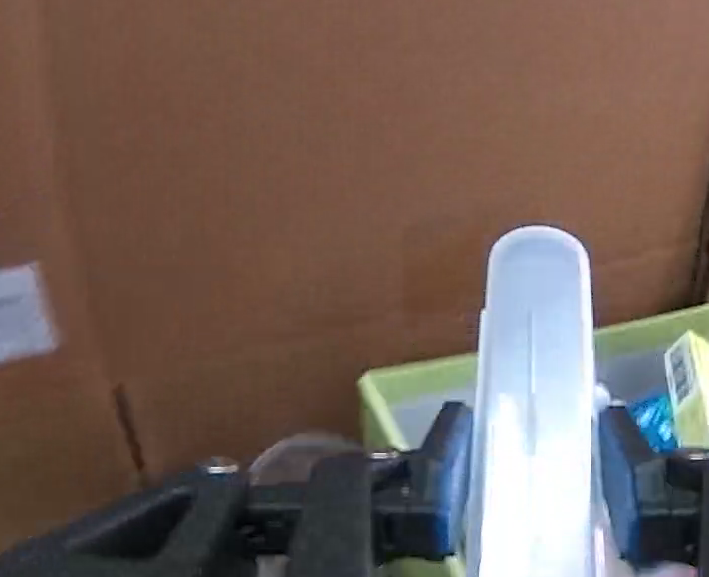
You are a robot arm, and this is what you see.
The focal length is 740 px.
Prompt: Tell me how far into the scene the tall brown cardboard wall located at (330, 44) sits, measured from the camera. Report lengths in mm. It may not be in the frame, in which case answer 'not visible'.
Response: 276 mm

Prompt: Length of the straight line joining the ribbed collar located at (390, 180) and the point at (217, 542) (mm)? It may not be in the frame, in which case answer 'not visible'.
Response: not visible

